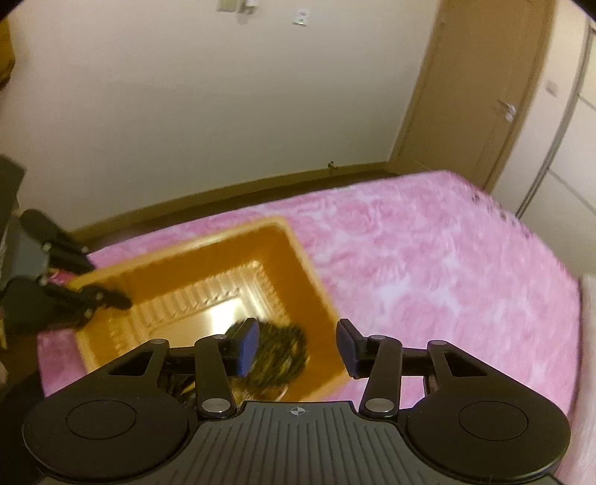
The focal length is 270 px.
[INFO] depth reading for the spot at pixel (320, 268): 45.2 centimetres
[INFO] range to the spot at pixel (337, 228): 53.7 centimetres
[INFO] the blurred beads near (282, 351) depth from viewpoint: 31.4 centimetres
